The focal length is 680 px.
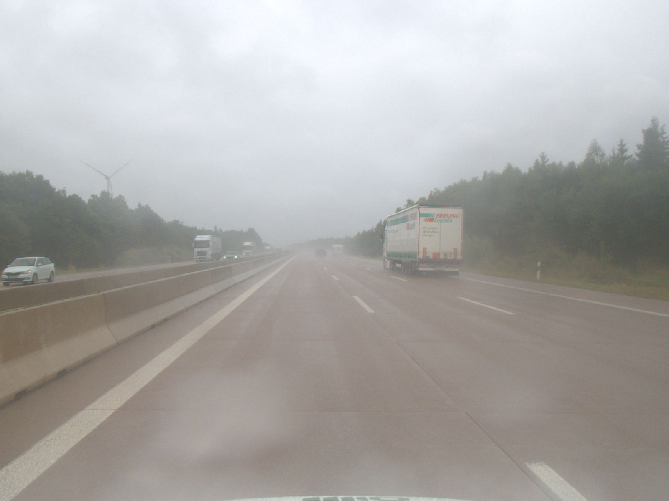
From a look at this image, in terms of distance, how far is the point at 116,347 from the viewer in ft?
33.1

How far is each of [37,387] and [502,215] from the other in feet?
108

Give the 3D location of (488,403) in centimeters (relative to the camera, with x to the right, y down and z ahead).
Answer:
(157, 149, 691)

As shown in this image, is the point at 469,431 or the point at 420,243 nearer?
the point at 469,431

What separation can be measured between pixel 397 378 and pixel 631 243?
162 ft

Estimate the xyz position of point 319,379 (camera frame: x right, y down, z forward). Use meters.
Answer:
(-0.18, 1.45, 7.97)

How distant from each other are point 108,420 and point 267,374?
2514mm

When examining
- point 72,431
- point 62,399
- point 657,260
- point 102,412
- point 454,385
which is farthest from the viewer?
point 657,260

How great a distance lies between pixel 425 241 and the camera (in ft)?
122

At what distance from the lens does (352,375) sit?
8041mm

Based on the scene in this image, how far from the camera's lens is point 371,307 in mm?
17786

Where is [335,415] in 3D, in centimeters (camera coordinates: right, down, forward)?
(1, 147, 629)

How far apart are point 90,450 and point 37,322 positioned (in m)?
3.09

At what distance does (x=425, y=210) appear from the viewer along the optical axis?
1468 inches

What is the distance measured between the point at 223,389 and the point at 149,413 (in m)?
1.15

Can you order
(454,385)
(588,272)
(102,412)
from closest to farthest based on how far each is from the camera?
(102,412) → (454,385) → (588,272)

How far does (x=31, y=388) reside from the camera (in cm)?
685

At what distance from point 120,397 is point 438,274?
1243 inches

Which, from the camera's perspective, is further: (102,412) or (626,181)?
(626,181)

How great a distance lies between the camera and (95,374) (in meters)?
8.06

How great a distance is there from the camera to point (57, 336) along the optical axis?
8125mm

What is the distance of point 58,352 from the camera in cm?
808

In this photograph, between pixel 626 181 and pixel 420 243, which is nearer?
pixel 420 243
